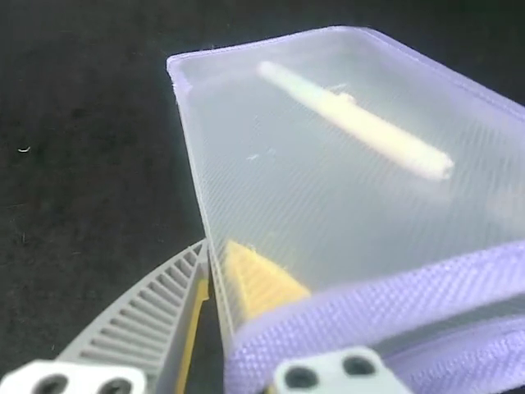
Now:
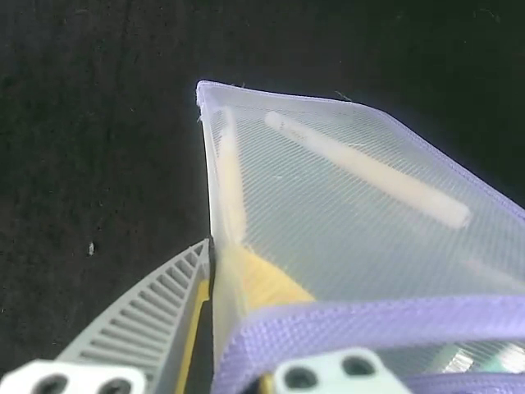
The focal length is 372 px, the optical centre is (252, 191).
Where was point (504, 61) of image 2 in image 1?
out of view
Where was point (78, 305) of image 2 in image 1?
hidden
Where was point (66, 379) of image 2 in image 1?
on the gripper
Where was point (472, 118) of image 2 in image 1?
out of view
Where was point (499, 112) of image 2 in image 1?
out of view
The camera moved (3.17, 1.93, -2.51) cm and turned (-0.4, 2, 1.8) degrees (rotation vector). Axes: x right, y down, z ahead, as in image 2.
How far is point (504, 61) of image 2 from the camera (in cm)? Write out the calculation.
Match in image 1: out of view, so can't triangulate
Depth ≈ 27.8 cm
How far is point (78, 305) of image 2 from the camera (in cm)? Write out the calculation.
Match in image 1: hidden, so can't triangulate
Depth ≈ 26.7 cm
